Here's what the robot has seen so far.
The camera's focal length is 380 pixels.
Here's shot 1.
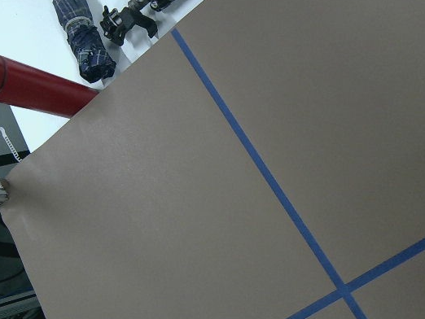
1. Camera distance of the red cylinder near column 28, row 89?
It's about 56.2 cm away.
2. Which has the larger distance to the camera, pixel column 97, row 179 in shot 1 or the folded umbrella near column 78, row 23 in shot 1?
The folded umbrella near column 78, row 23 in shot 1 is farther.
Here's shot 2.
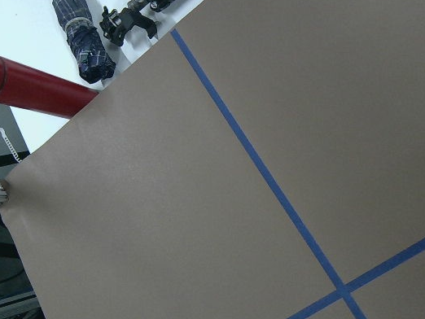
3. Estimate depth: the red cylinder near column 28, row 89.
About 56.1 cm.
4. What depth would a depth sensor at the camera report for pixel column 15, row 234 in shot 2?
About 62.6 cm.
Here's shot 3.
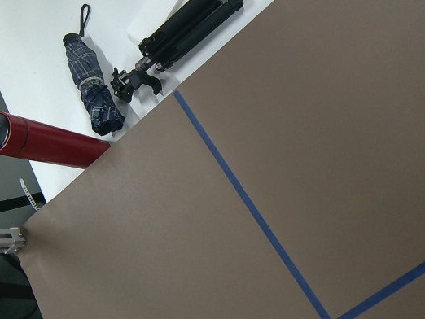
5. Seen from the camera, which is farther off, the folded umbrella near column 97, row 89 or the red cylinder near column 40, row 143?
The folded umbrella is deeper.
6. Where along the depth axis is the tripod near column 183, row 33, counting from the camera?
Somewhere near 69.1 cm.
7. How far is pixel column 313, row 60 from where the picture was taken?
Around 51.3 cm.
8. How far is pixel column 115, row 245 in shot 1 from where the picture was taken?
I'd estimate 54.6 cm.
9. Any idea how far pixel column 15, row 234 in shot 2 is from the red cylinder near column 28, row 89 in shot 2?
Estimated: 23.5 cm.
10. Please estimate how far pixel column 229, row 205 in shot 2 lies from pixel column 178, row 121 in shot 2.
Around 13.5 cm.
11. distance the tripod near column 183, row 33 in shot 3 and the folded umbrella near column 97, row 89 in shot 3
Straight line: 20.4 cm.
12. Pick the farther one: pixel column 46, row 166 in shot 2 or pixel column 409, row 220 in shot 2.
That would be pixel column 46, row 166 in shot 2.
